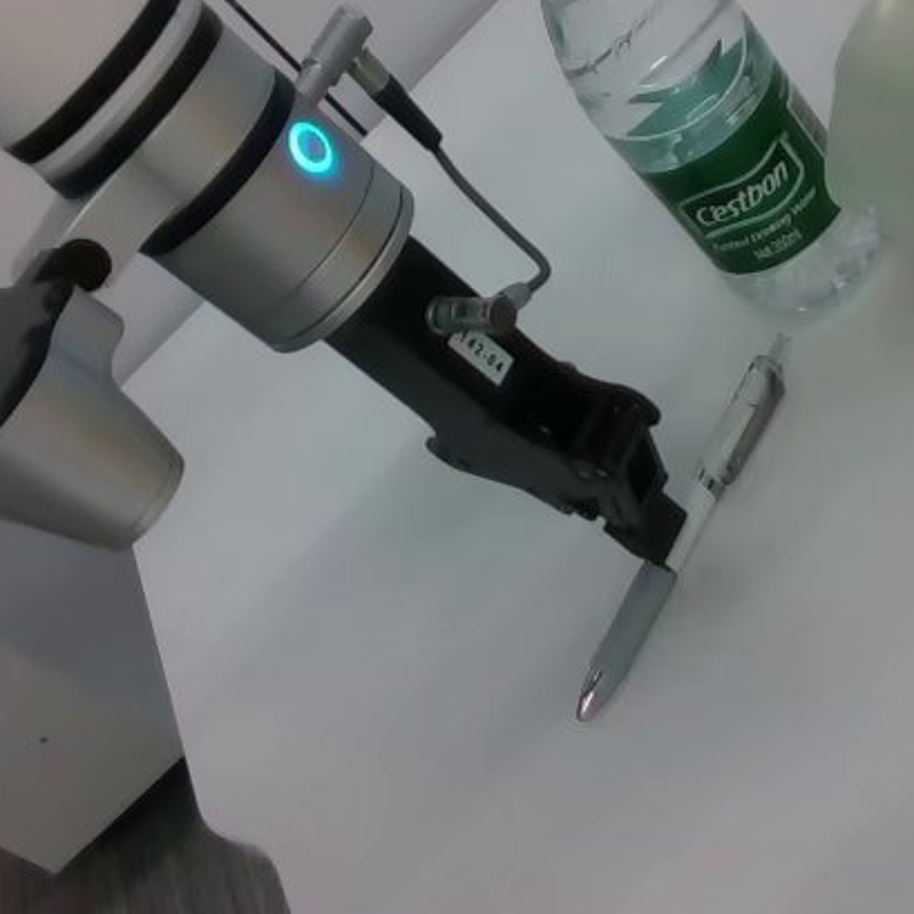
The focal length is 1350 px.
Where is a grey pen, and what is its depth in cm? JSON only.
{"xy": [747, 416], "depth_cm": 45.2}
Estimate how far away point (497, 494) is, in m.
0.528
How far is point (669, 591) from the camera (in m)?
0.432
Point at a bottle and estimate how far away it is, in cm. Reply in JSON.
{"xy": [667, 65], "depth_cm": 41.7}
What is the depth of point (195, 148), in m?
0.300
